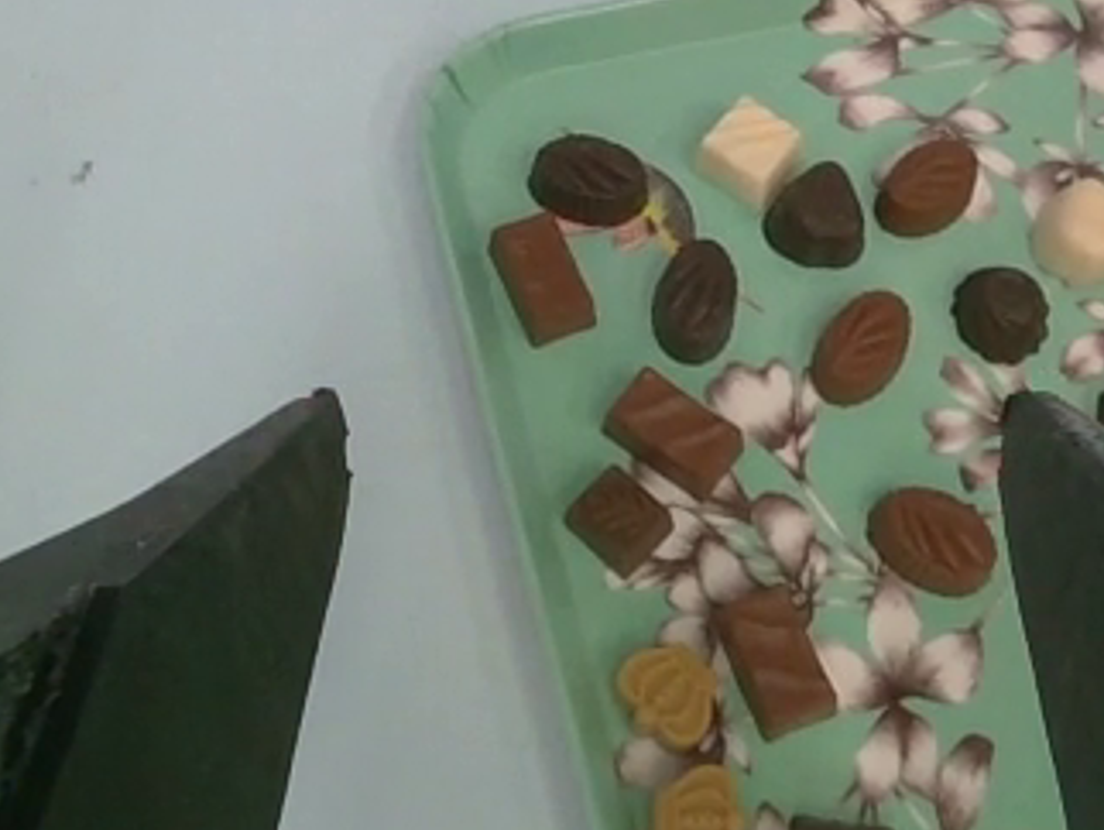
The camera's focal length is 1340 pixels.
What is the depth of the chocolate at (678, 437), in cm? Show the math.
Actual size ≈ 3.5 cm
Endpoints: (622, 398), (728, 472)
Size in pixels = √((728 - 622)² + (472 - 398)²) = 129 px
Distance from the camera = focal length × actual size / size in pixels = 1340 × 3.5 / 129 = 36.4 cm
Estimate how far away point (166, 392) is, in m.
0.369
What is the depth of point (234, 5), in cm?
42.9
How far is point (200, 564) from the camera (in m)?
0.105
